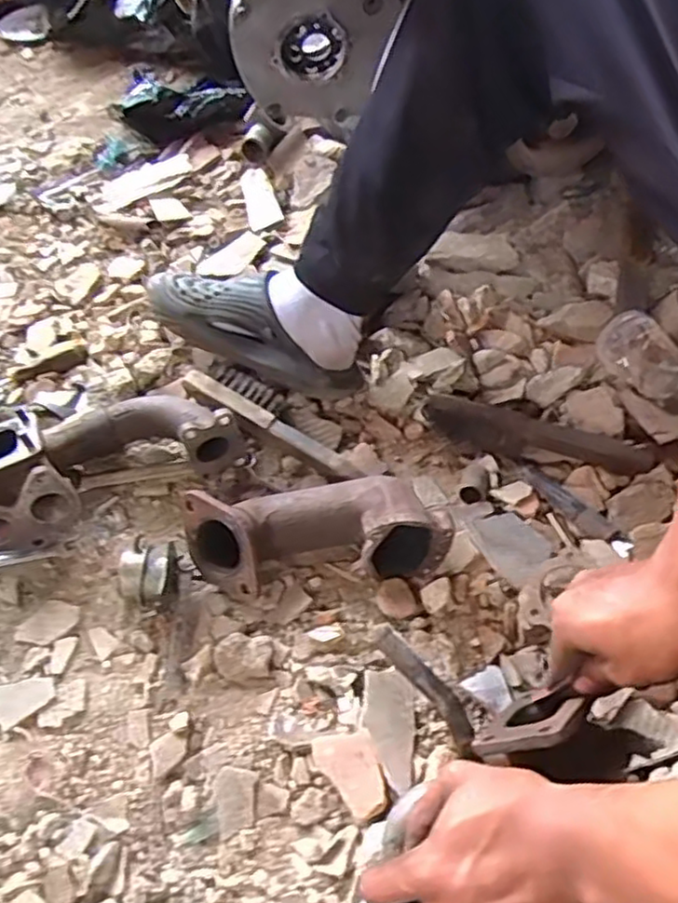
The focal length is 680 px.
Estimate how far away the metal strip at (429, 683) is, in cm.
46.7
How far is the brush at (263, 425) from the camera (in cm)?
73.3
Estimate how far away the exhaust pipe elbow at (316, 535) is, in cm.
64.1
